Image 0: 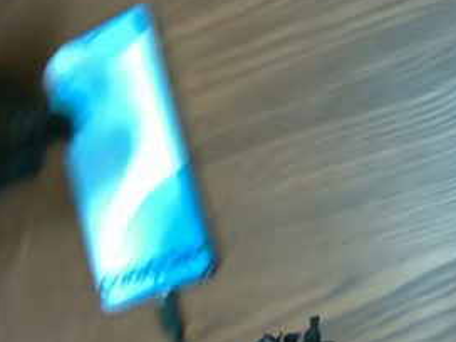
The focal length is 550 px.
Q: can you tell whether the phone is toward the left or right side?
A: Left.
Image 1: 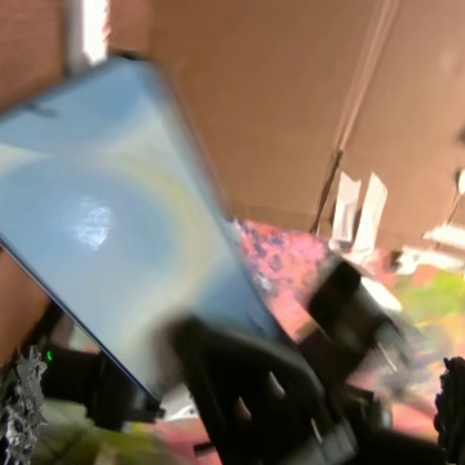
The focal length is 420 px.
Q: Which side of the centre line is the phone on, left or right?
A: Left.
